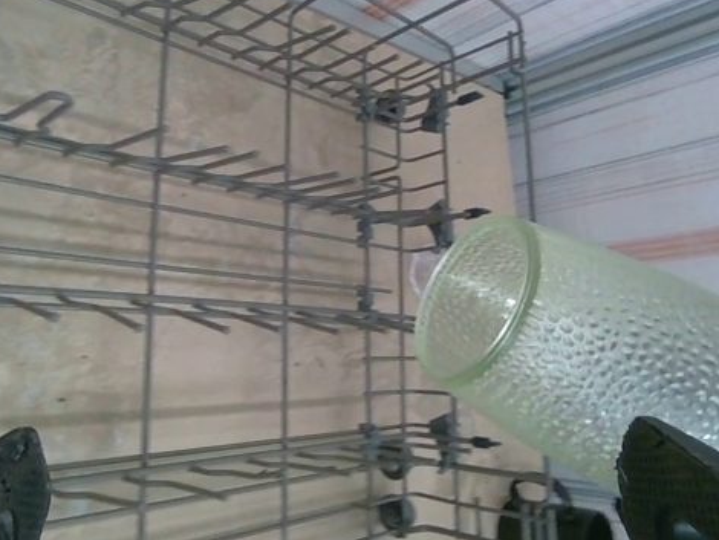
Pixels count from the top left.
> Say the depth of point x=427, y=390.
23.9 in
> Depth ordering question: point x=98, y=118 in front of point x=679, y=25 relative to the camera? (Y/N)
Y
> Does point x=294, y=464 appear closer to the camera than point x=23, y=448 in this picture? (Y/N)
N
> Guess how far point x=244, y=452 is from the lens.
17.4 in
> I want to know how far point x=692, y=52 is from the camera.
28.3 in
